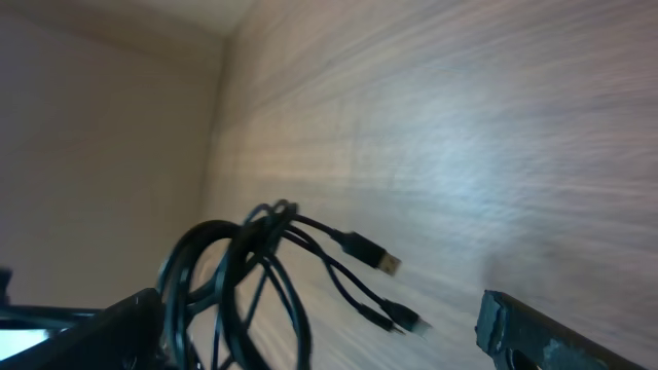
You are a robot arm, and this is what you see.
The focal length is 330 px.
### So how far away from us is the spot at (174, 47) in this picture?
843 mm

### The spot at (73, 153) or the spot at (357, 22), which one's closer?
the spot at (357, 22)

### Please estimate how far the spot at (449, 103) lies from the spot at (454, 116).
13 mm

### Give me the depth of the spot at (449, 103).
261 mm

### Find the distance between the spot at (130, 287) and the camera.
829 mm

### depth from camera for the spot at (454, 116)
255 mm

